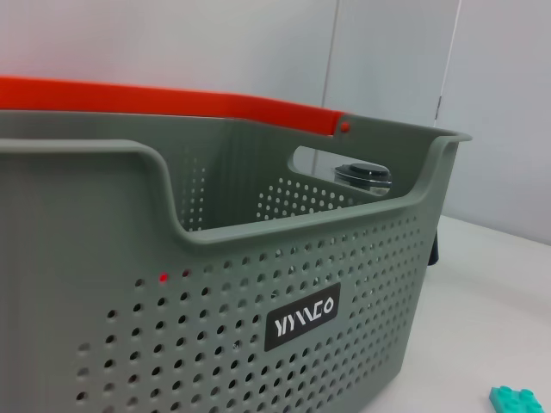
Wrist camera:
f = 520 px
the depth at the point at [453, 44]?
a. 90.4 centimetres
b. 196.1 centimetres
a.
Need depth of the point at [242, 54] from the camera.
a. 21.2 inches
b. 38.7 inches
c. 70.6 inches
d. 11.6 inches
a.
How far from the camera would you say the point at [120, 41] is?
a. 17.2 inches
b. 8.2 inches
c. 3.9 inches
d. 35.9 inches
a.
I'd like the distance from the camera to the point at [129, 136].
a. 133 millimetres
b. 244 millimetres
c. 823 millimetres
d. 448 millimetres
d.
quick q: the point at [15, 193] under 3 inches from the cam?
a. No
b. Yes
a.
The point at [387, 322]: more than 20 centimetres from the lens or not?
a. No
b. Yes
b.
